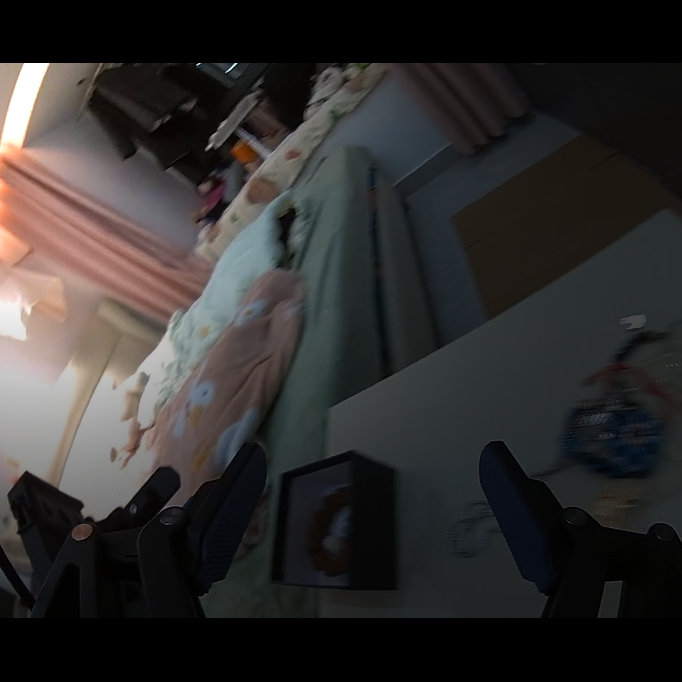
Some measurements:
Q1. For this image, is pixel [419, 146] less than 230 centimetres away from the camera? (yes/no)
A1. Yes

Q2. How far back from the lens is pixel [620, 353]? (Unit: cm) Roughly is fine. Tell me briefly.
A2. Roughly 18 centimetres from the viewpoint.

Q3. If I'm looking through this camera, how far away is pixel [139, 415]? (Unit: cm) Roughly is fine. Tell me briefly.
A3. About 129 centimetres from the camera.

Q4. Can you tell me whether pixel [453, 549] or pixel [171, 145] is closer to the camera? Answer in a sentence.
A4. The nearer one is pixel [453, 549].

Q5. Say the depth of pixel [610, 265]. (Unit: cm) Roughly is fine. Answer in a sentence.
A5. That's 22 centimetres.

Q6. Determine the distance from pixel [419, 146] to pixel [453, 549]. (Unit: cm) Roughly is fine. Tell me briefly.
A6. Somewhere around 166 centimetres.

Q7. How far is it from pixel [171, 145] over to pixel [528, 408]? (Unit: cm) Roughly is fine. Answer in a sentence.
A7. They're about 227 centimetres apart.

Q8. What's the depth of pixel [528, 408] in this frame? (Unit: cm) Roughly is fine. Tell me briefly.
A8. Roughly 23 centimetres.

